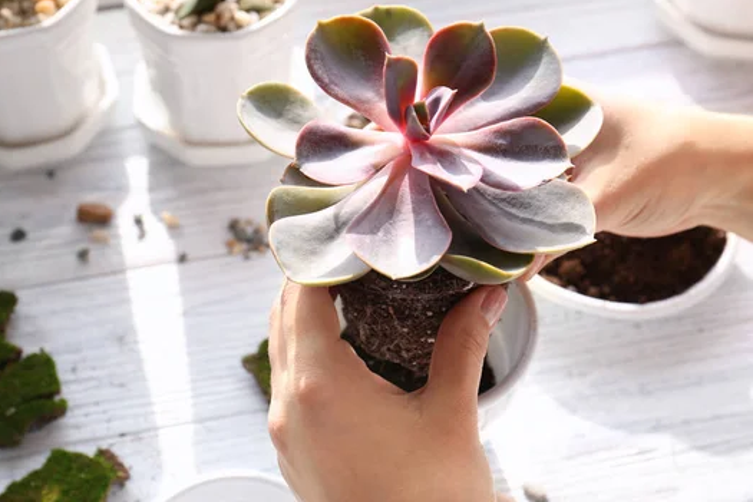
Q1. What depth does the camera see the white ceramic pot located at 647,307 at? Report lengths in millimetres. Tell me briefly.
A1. That's 767 mm.

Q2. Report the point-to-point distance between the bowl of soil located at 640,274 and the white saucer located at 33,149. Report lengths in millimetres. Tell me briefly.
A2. ~337 mm

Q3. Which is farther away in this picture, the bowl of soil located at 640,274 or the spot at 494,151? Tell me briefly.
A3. The bowl of soil located at 640,274 is more distant.

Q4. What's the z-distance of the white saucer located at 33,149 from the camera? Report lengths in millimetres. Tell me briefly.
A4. That's 847 mm.

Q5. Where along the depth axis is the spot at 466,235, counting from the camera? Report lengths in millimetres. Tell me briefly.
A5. I'd say 579 mm.

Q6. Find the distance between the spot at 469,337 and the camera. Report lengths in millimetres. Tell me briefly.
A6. Somewhere near 609 mm.

